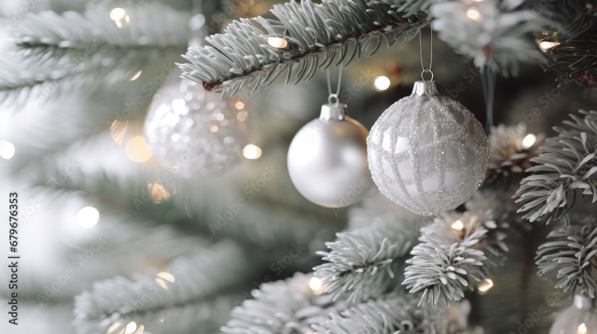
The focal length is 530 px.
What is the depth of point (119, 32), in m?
0.437
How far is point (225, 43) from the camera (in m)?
0.264
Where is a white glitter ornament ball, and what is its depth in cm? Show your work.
Location: (428, 151)
Edges: (416, 82), (437, 213)
Size in the image = √((437 − 416)² + (213 − 82)²) = 133 px
Physical size ≈ 6.8 cm
Distance = focal length × physical size ÷ size in the image = 530 × 6.8 ÷ 133 = 27.1 cm
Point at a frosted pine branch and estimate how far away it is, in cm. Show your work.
Location: (365, 259)
Edges: (325, 290), (414, 226)
Size in the image = √((414 − 325)² + (290 − 226)²) = 110 px
Physical size ≈ 6.7 cm
Distance = focal length × physical size ÷ size in the image = 530 × 6.7 ÷ 110 = 32.3 cm
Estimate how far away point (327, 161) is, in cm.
34.7
